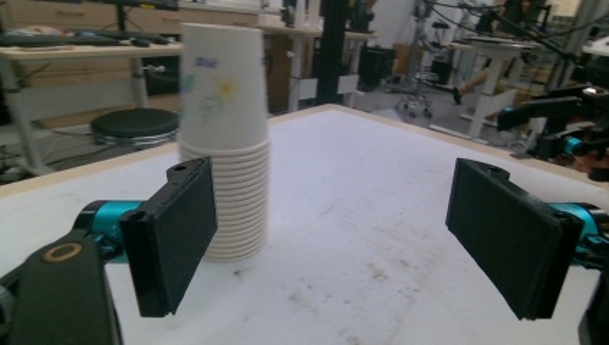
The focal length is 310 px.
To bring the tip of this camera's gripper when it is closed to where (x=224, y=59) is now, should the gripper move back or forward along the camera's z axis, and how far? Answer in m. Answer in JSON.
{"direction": "forward", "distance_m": 0.084}

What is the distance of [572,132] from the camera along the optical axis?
1.135ft

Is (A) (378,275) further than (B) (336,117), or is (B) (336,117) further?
(B) (336,117)

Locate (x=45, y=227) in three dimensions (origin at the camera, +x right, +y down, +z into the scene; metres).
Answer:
(-0.233, 0.050, 0.278)

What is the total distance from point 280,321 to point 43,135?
242.4cm

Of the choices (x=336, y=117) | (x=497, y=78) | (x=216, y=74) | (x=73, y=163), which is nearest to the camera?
(x=216, y=74)

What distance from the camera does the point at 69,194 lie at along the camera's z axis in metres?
0.328

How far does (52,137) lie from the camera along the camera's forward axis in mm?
1965

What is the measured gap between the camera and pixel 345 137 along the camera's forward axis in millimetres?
572

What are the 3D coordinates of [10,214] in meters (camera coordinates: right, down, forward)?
(-0.275, 0.040, 0.289)

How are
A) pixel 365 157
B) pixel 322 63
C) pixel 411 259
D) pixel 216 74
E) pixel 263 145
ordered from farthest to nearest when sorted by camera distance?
pixel 322 63 → pixel 365 157 → pixel 411 259 → pixel 263 145 → pixel 216 74

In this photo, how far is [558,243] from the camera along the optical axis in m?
0.065

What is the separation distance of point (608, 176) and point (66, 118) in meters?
2.648

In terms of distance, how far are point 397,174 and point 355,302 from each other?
9.80 inches

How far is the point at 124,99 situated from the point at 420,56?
10.079ft

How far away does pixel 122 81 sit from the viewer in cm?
172.0

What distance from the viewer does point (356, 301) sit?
236mm

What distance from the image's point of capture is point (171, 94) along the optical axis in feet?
8.487

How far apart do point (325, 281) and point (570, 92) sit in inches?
14.31

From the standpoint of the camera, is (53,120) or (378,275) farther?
(53,120)

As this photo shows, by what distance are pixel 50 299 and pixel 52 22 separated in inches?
99.82

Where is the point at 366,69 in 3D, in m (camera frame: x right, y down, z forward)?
(0.794, -1.311, 3.974)

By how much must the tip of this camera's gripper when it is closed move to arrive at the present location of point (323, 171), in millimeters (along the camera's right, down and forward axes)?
(17, -8, 316)

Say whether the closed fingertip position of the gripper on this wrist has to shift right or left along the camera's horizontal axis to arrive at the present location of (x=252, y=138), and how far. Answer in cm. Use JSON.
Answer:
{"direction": "left", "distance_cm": 4.8}

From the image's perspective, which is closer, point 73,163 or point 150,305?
point 150,305

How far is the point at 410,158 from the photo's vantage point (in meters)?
0.504

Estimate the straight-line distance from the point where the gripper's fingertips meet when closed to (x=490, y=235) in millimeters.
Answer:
51
